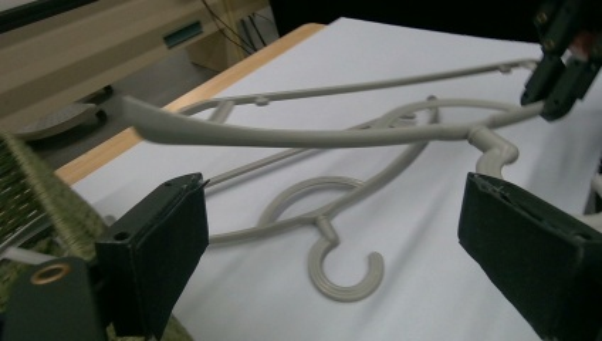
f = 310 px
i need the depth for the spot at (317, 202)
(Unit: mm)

326

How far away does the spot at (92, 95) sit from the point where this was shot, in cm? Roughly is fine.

192

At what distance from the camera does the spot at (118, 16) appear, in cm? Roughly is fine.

125

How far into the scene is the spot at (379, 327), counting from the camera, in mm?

231

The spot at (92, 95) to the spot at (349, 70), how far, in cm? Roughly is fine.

200

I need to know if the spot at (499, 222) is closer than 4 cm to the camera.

no

